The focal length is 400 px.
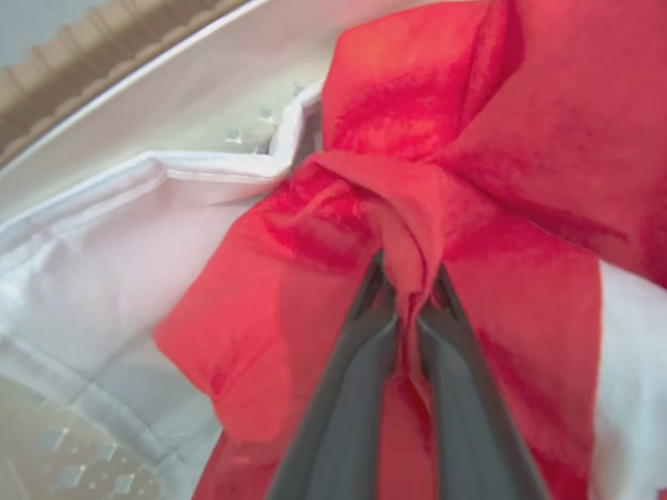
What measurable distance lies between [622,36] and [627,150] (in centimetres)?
2.6

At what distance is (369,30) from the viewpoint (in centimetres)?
11.1

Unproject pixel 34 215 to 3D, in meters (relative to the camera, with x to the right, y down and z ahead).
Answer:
(-0.069, -0.008, 0.102)

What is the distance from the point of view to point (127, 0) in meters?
0.079

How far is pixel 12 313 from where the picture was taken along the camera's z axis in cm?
10.7

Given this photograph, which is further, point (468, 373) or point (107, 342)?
point (107, 342)

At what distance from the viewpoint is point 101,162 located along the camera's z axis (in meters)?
0.105

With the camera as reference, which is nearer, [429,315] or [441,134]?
[429,315]

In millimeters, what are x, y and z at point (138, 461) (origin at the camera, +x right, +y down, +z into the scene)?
(-67, 74, 150)

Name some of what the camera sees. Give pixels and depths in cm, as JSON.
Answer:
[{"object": "red clothing", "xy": [606, 122], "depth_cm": 8.5}]

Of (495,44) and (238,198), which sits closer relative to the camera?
(495,44)

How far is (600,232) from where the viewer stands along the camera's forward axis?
9.9 cm

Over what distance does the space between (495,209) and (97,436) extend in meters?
0.145

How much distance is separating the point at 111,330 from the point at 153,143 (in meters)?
0.060

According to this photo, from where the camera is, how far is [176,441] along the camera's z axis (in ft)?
0.532

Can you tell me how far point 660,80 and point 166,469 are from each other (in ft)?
0.642

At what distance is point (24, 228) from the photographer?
10.1cm

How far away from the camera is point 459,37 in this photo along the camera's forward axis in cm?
10.5
